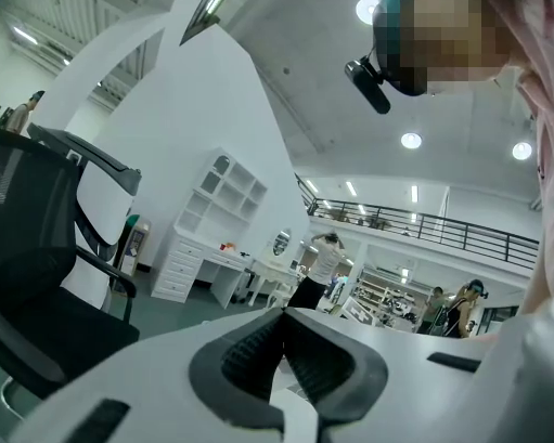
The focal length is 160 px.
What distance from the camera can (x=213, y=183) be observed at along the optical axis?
197.3 centimetres

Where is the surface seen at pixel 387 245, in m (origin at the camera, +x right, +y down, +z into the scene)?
(3.027, 0.635, 3.929)

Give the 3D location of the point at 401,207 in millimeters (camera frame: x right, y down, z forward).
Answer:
(5473, -667, 6141)

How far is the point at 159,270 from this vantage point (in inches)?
56.88

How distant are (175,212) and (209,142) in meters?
1.025

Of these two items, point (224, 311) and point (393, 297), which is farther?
point (393, 297)

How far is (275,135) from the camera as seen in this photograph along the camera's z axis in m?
2.694

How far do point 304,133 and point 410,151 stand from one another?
13.000 ft

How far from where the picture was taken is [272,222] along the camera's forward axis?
9.930ft

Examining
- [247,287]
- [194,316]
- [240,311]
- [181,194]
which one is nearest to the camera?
[194,316]

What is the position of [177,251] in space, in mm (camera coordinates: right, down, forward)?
(-1007, 300, 1488)

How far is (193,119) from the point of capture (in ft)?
5.812

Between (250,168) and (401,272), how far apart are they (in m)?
6.003

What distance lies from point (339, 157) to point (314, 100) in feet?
7.896

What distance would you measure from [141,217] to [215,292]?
4.847 ft

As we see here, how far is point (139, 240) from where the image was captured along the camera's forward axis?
1.162m

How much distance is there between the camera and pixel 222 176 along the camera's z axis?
2.018 meters

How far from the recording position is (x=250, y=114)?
2286 millimetres

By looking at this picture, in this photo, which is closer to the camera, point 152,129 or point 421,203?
point 152,129

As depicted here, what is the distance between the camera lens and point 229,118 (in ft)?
6.804

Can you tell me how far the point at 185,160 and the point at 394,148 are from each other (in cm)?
619.1

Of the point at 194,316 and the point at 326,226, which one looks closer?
the point at 194,316

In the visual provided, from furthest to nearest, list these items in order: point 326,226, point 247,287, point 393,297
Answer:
point 326,226 → point 393,297 → point 247,287
